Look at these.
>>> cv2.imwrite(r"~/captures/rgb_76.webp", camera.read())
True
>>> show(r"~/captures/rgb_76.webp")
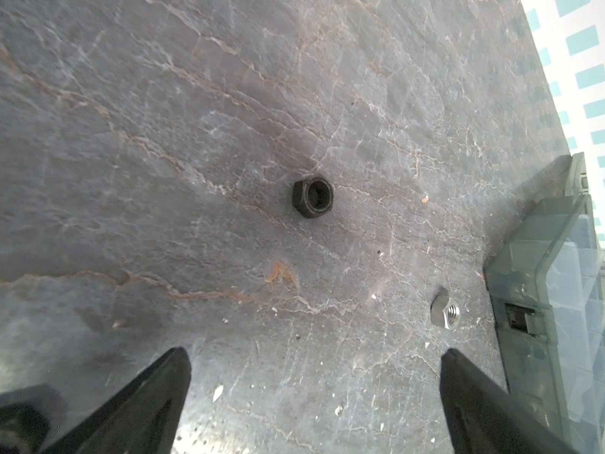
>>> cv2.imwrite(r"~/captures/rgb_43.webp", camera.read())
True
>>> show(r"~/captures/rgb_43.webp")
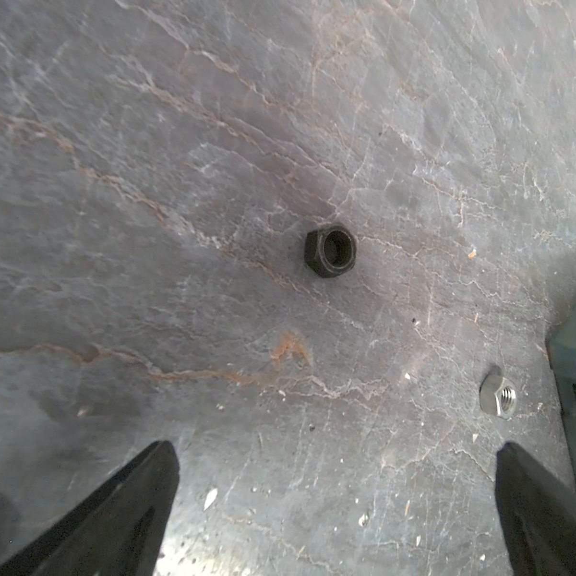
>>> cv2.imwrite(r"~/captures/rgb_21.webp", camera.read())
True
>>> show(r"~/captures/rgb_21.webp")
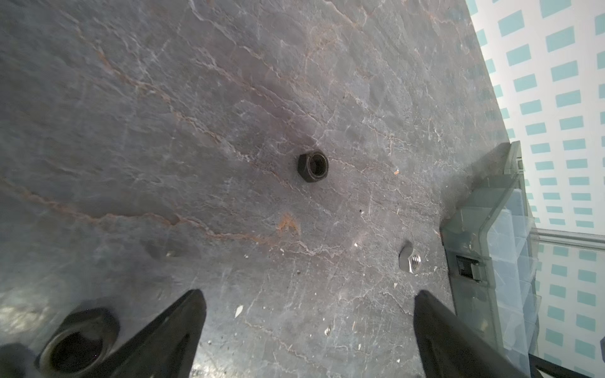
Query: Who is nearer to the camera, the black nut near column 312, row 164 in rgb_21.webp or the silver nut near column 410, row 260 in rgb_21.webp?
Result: the black nut
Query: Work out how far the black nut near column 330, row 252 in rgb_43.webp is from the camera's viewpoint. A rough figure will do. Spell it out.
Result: fourteen centimetres
